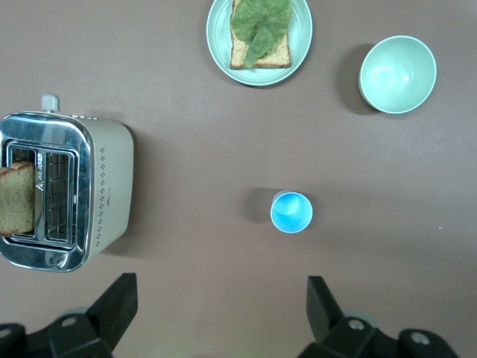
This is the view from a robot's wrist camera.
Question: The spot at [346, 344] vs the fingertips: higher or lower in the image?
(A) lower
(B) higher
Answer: A

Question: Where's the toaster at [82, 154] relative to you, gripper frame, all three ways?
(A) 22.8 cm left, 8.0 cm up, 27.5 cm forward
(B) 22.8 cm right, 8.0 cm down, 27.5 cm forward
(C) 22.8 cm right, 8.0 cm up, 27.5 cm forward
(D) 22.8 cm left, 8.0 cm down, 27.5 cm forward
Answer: A

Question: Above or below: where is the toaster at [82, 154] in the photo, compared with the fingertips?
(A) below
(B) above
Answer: B

